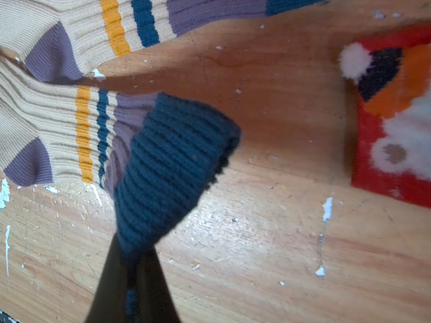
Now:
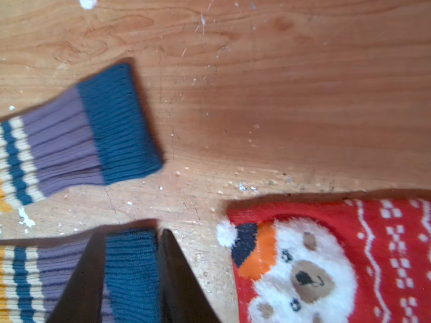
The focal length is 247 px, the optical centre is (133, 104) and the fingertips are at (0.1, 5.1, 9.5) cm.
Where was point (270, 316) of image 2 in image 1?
[400, 160]
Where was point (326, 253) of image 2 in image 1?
out of view
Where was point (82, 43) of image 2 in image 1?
out of view
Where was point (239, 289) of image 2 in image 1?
[362, 127]
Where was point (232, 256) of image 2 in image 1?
[359, 89]
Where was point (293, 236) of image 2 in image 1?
out of view
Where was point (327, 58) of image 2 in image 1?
out of view
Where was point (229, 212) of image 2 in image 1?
[360, 40]
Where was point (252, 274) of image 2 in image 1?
[383, 111]
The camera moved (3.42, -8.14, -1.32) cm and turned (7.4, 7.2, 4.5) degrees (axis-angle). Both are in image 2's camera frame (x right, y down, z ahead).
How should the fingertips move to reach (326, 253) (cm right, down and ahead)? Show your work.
In image 1: out of view, so can't triangulate
Depth: about 13.0 cm
Right of the camera: about 10.2 cm
Down from the camera: about 7.3 cm
From the fingertips = (right, down, depth) - fingertips = (10.2, 7.3, 13.0) - (0.1, 5.1, 9.5) = (10.1, 2.2, 3.5) cm
Between the fingers? no
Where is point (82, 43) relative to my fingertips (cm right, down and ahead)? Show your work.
In image 1: out of view, so can't triangulate
Depth: about 19.1 cm
Right of the camera: about -3.9 cm
Down from the camera: about -4.4 cm
From the fingertips = (right, down, depth) - fingertips = (-3.9, -4.4, 19.1) - (0.1, 5.1, 9.5) = (-4.0, -9.5, 9.6) cm
Between the fingers? no
